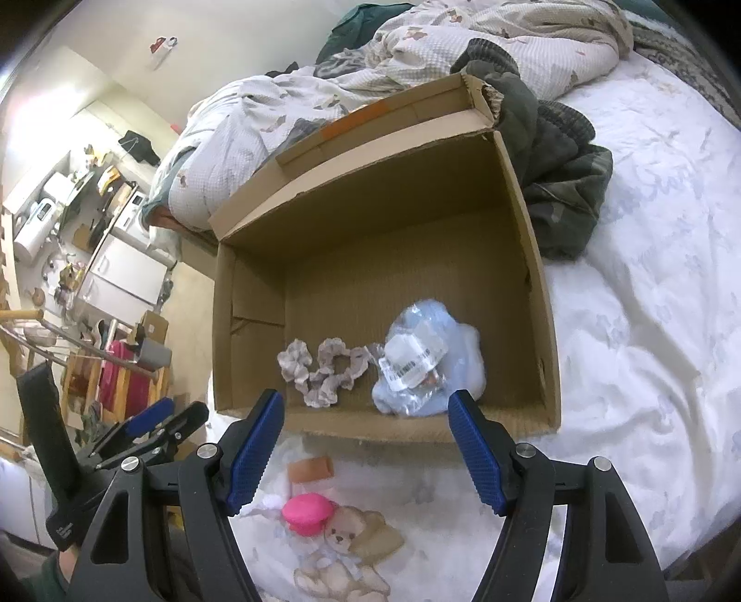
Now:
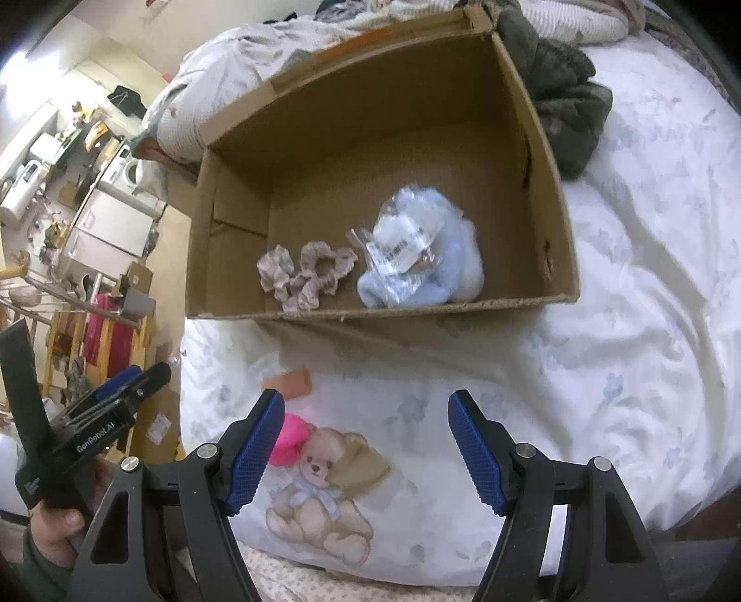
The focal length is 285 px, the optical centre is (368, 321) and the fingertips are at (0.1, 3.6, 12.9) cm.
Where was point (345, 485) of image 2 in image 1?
[366, 554]
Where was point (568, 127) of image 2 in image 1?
[569, 211]
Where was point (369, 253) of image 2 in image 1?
[381, 369]
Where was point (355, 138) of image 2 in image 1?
[363, 234]
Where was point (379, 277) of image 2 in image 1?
[391, 392]
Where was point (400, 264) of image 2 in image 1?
[410, 380]
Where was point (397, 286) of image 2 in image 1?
[406, 400]
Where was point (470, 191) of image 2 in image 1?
[474, 294]
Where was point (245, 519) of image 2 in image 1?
[273, 576]
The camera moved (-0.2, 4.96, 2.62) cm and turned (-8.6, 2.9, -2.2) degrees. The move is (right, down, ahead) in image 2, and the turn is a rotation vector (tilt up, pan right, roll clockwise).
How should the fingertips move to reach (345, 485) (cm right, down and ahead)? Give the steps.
Match in image 1: (366, 554)
Lens distortion: too large to triangulate
Depth by eye ~ 19.2 cm
Right of the camera ~ -1.7 cm
Down from the camera ~ 12.6 cm
Offset = (right, down, depth) - fingertips = (-1.7, 12.6, 19.2) - (0.1, 3.6, 12.9) = (-1.8, 9.0, 6.3) cm
Would the fingertips close on that exact spot? no
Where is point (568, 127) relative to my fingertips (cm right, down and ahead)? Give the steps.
Match in image 1: (569, 211)
Lens distortion: too large to triangulate
Depth by eye ~ 15.4 cm
Right of the camera ~ 17.0 cm
Down from the camera ~ -16.5 cm
Offset = (right, down, depth) - fingertips = (17.0, -16.5, 15.4) - (0.1, 3.6, 12.9) = (16.9, -20.1, 2.5) cm
Would the fingertips close on that exact spot? no
